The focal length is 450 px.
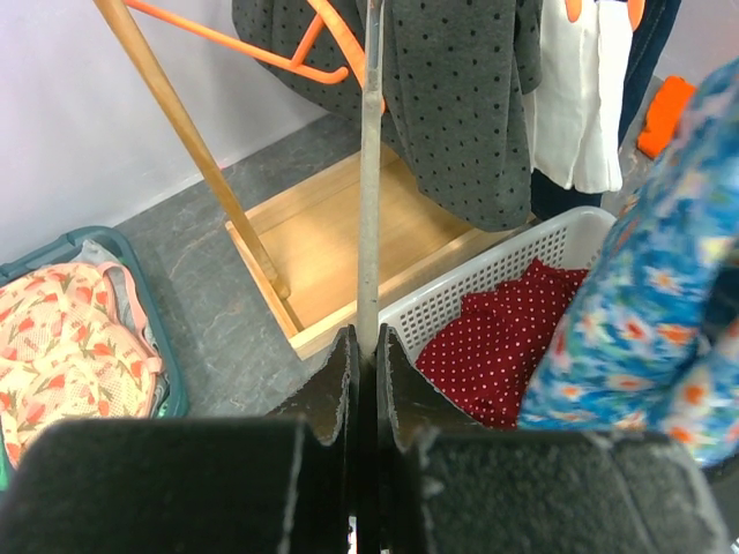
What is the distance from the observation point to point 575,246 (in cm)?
60.3

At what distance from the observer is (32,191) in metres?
0.659

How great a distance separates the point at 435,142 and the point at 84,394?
0.479 metres

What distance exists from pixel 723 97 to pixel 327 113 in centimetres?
69.1

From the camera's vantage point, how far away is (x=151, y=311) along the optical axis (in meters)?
0.596

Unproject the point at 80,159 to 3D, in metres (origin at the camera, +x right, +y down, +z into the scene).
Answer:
(-0.441, -0.177, 0.666)

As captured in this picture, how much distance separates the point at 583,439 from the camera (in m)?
0.033

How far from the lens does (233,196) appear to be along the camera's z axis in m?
0.472

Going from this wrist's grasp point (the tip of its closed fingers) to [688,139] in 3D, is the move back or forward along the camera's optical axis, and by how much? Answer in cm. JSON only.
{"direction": "forward", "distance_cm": 11.6}

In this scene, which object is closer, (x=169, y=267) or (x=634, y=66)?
(x=634, y=66)

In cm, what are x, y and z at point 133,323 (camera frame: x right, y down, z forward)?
(-31.9, 5.9, 59.0)

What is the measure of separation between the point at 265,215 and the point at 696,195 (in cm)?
56.9

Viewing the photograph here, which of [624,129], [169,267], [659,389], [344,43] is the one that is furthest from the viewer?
[169,267]

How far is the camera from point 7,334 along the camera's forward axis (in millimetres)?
561

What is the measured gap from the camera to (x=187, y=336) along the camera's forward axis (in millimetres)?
653

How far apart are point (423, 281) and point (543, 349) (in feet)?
0.638

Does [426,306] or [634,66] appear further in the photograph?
[426,306]

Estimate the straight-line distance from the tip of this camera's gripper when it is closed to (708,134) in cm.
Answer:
23.5

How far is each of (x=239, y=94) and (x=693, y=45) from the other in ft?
2.549

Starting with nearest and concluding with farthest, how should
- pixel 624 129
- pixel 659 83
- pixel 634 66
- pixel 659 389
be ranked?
pixel 659 389 < pixel 634 66 < pixel 624 129 < pixel 659 83

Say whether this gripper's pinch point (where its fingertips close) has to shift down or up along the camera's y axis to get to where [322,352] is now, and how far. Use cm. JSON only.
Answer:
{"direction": "down", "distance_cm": 8.3}

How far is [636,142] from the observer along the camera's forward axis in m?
0.744

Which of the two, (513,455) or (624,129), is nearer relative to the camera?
(513,455)

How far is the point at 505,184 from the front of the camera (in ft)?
1.361

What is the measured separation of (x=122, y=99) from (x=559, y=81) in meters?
0.583

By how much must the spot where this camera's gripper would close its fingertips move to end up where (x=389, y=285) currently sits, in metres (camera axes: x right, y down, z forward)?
(0.020, -0.009, 0.458)

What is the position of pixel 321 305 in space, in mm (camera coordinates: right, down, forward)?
(-79, 38, 652)
